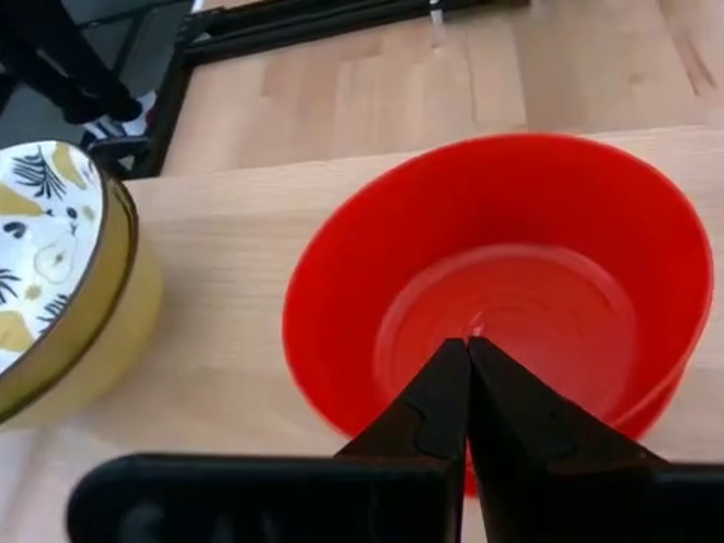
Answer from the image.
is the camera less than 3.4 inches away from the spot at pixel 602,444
Yes

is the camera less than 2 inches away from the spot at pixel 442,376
No

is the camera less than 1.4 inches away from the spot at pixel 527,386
No

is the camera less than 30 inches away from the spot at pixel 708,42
Yes

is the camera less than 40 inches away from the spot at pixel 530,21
Yes

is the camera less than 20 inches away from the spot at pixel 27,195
Yes

